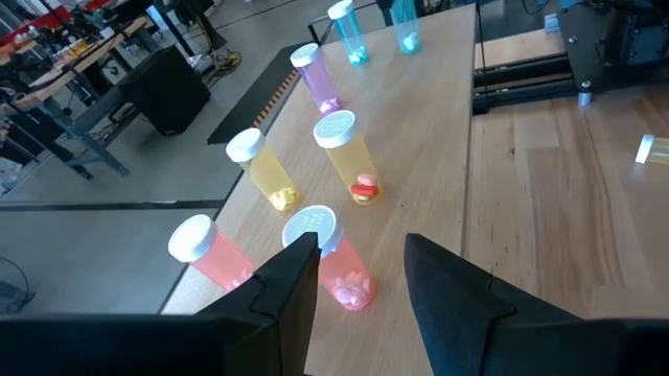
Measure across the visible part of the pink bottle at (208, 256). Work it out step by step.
Physical size ~ 2.1 cm
Edge pixels: (197, 268), (226, 239)
Size in the image = sqrt((226 - 197)**2 + (268 - 239)**2) = 41 px
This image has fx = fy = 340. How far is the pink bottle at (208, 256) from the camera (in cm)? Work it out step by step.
Distance = focal length * physical size / size in the image = 340 * 2.1 / 41 = 17.4 cm
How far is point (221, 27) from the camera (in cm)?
500.1
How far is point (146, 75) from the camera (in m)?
2.82
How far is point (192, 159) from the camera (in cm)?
265.4
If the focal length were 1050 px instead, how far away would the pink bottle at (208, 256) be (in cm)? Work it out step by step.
Distance = focal length * physical size / size in the image = 1050 * 2.1 / 41 = 53.8 cm
